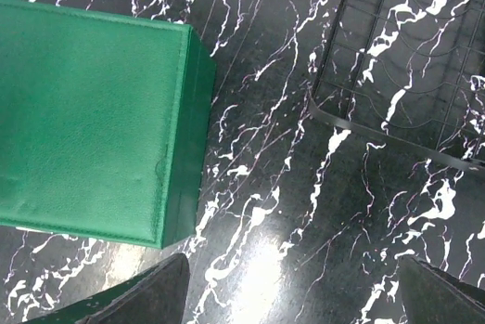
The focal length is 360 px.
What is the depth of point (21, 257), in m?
0.375
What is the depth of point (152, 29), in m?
0.270
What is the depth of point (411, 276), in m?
0.132
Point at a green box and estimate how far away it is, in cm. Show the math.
Position in the image: (104, 94)
Edge pixels: (79, 235), (108, 14)
Size in the image = √((108 − 79)² + (235 − 14)²) = 223 px
Physical size ≈ 16.8 cm
Depth = focal length × physical size / size in the image = 360 × 16.8 / 223 = 27.1 cm
